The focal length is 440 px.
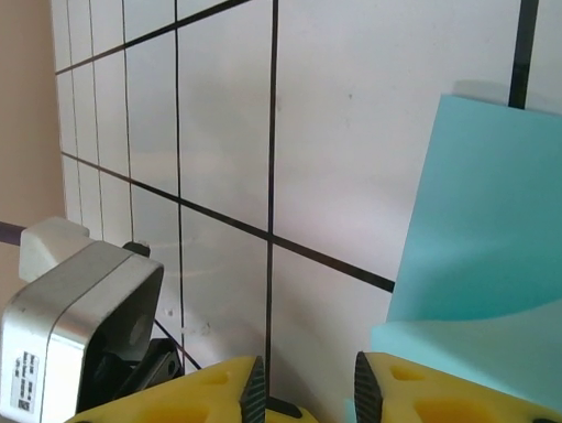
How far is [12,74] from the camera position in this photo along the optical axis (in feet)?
1.914

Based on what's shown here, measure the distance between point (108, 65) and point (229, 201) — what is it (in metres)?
0.226

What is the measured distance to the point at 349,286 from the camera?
0.490 ft

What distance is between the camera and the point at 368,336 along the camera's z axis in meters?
0.143

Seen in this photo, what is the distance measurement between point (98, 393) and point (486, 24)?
15.1 cm

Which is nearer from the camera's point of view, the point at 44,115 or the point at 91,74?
the point at 91,74

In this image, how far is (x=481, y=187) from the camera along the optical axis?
0.346 ft

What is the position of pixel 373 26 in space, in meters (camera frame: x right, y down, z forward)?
(0.028, -0.055, 0.129)

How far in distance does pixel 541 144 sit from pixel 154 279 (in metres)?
0.119

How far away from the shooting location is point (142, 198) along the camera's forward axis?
0.328 metres

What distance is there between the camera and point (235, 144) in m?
0.205

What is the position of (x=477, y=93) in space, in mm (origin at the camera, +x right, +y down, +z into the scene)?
(48, -29, 104)

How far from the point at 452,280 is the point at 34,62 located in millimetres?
644

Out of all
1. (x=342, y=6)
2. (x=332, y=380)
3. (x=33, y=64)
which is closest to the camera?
(x=342, y=6)

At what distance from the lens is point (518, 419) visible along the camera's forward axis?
6.0cm

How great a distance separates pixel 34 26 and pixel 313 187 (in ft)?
1.940

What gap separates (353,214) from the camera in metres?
0.144

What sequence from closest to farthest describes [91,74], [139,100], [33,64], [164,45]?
[164,45] → [139,100] → [91,74] → [33,64]

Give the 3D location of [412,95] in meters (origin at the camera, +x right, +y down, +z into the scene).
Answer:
(0.037, -0.032, 0.120)

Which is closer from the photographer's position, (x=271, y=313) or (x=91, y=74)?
(x=271, y=313)

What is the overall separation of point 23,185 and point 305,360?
573mm

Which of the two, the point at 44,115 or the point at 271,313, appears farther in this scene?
the point at 44,115

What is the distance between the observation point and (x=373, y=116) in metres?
0.133
